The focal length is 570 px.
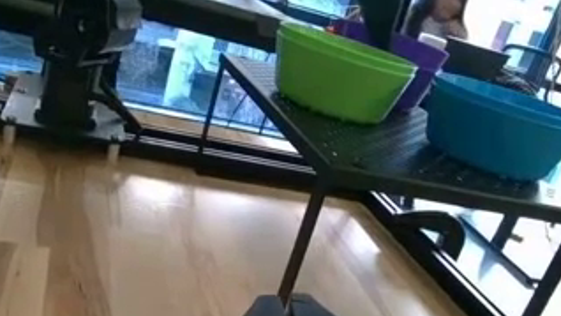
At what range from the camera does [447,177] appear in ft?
1.314

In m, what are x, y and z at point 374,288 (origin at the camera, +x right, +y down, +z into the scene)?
(0.085, 0.120, 0.522)

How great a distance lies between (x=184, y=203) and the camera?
56.5 cm

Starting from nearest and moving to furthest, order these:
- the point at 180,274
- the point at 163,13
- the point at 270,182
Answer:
the point at 180,274
the point at 270,182
the point at 163,13

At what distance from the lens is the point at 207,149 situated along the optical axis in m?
0.684

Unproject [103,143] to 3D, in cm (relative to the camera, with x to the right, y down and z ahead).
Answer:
(-19.5, -1.5, 61.7)

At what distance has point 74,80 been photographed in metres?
0.604

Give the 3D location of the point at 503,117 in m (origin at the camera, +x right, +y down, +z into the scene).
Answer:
(0.157, -0.028, 0.425)

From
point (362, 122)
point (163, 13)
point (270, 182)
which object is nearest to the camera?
point (362, 122)

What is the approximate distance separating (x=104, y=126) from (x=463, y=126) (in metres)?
0.381

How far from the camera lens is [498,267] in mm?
3323

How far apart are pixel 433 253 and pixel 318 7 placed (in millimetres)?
3034

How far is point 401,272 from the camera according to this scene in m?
0.573

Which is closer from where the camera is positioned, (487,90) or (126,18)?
(487,90)

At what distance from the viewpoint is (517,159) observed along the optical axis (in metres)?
0.437

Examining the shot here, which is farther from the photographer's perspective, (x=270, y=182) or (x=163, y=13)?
(x=163, y=13)

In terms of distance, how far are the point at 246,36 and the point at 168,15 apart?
0.161 m

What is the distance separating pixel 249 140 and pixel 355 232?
0.672 ft

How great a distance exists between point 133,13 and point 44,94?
0.128 m

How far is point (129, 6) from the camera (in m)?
0.605

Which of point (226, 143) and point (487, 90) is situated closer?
point (487, 90)

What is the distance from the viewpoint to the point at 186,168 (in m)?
0.661

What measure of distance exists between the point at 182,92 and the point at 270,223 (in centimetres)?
273.3
